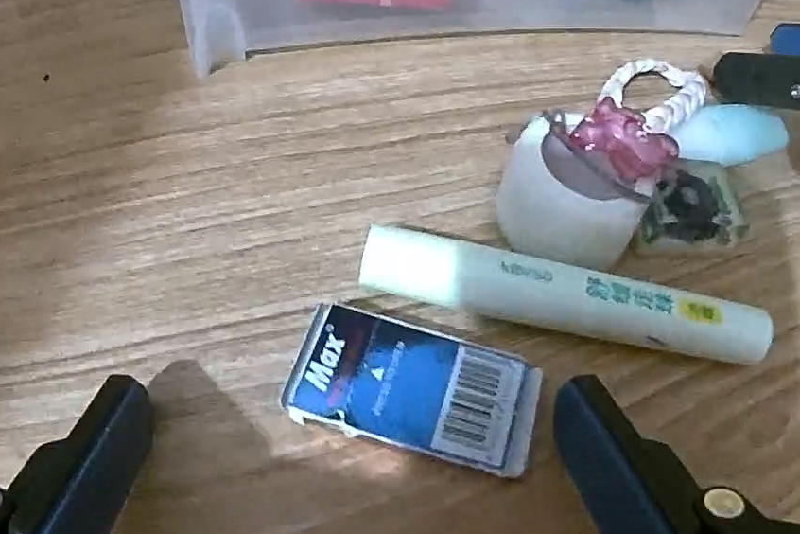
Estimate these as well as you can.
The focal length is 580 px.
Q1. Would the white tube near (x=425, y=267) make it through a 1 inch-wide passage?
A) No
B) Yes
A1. B

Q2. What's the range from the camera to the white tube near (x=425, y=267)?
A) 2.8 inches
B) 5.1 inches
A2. B

